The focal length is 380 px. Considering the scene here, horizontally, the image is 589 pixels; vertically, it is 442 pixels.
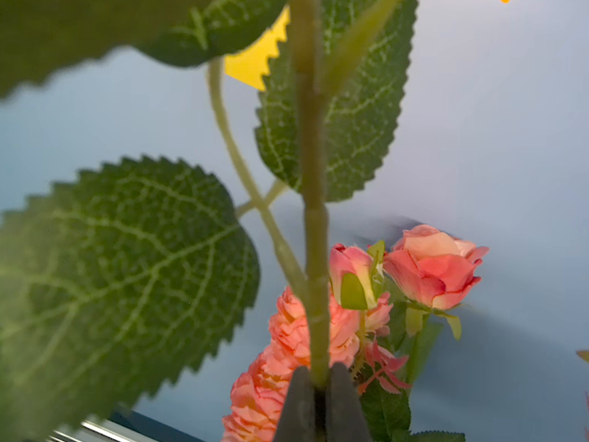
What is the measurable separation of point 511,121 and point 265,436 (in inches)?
10.35

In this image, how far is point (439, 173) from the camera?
0.31 meters

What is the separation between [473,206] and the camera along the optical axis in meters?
0.32

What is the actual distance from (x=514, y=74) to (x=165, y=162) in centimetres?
28.6

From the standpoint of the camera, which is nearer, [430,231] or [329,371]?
[329,371]

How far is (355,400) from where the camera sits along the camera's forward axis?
0.09 meters

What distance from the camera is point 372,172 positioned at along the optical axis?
3.78 inches

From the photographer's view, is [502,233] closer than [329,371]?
No

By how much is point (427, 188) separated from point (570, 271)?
0.15m

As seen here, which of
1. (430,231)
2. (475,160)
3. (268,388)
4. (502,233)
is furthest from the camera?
(502,233)

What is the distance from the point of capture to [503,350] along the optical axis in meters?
0.38

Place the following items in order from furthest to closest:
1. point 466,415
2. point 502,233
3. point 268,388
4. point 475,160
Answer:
1. point 466,415
2. point 502,233
3. point 475,160
4. point 268,388

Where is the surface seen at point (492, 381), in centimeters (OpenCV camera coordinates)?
(20.5, 15.2, 40.0)

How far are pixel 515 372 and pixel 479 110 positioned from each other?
10.18 inches

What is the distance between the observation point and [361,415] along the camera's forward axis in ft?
0.28

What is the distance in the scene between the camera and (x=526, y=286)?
1.129 feet

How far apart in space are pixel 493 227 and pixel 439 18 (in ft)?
0.56

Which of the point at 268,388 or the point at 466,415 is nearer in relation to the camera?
the point at 268,388

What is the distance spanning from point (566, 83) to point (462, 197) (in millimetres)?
109

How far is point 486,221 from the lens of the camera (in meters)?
0.32

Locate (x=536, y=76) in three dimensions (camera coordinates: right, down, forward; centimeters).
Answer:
(18.0, -10.0, 26.4)

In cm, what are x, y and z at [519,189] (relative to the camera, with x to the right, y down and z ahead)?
(18.7, -2.5, 30.5)

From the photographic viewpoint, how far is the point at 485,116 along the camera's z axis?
0.28 m
